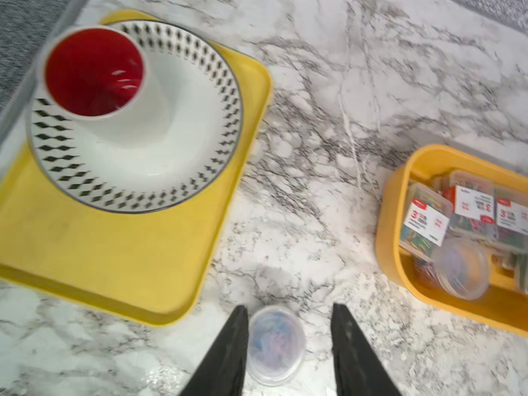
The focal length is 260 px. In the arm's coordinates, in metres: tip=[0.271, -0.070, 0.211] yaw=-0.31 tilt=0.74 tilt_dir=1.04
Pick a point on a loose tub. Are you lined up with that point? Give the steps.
Loose tub: at (275, 344)
Spot straight below the gripper: (251, 267)
Offset right in the image ≈ 0.020 m
Offset up in the image ≈ -0.058 m
Image right, in the arm's axes = (cos(yaw), sin(yaw)) = (cos(-0.31), sin(-0.31)) = (0.952, -0.305)
Image up, in the arm's axes = (-sin(yaw), cos(yaw)) = (0.305, 0.952)
Move = offset right × image right + offset up × image up = 0.020 × (0.952, -0.305) + (-0.058) × (0.305, 0.952) = (0.001, -0.061) m
Target = tip + move = (0.271, -0.070) + (0.001, -0.061) = (0.272, -0.131) m
Distance to move = √(0.001² + (-0.061)²) = 0.061 m
Lined up (within 0.02 m)? 0.061 ≥ 0.02, so no
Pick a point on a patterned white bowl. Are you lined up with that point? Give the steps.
Patterned white bowl: at (170, 145)
Spot straight below the gripper: (251, 267)
Offset right in the image ≈ -0.096 m
Offset up in the image ≈ 0.125 m
Image right, in the arm's axes = (cos(yaw), sin(yaw)) = (cos(-0.31), sin(-0.31)) = (0.952, -0.305)
Image up, in the arm's axes = (-sin(yaw), cos(yaw)) = (0.305, 0.952)
Move = offset right × image right + offset up × image up = -0.096 × (0.952, -0.305) + 0.125 × (0.305, 0.952) = (-0.053, 0.148) m
Target = tip + move = (0.271, -0.070) + (-0.053, 0.148) = (0.218, 0.078) m
Distance to move = √((-0.053)² + 0.148²) = 0.157 m
Lined up (within 0.02 m)? 0.157 ≥ 0.02, so no
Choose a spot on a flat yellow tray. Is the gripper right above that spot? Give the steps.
Flat yellow tray: at (91, 255)
Spot straight below the gripper: (251, 267)
Offset right in the image ≈ -0.162 m
Offset up in the image ≈ 0.013 m
Image right, in the arm's axes = (cos(yaw), sin(yaw)) = (cos(-0.31), sin(-0.31)) = (0.952, -0.305)
Image up, in the arm's axes = (-sin(yaw), cos(yaw)) = (0.305, 0.952)
Move = offset right × image right + offset up × image up = -0.162 × (0.952, -0.305) + 0.013 × (0.305, 0.952) = (-0.150, 0.062) m
Target = tip + move = (0.271, -0.070) + (-0.150, 0.062) = (0.121, -0.008) m
Distance to move = √((-0.150)² + 0.062²) = 0.162 m
Lined up (within 0.02 m)? 0.162 ≥ 0.02, so no
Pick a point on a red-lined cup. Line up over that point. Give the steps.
Red-lined cup: at (93, 72)
Spot straight below the gripper: (251, 267)
Offset right in the image ≈ -0.159 m
Offset up in the image ≈ 0.173 m
Image right, in the arm's axes = (cos(yaw), sin(yaw)) = (cos(-0.31), sin(-0.31)) = (0.952, -0.305)
Image up, in the arm's axes = (-sin(yaw), cos(yaw)) = (0.305, 0.952)
Move = offset right × image right + offset up × image up = -0.159 × (0.952, -0.305) + 0.173 × (0.305, 0.952) = (-0.099, 0.213) m
Target = tip + move = (0.271, -0.070) + (-0.099, 0.213) = (0.172, 0.143) m
Distance to move = √((-0.099)² + 0.213²) = 0.235 m
Lined up to begin with (within 0.02 m)? 0.235 ≥ 0.02, so no
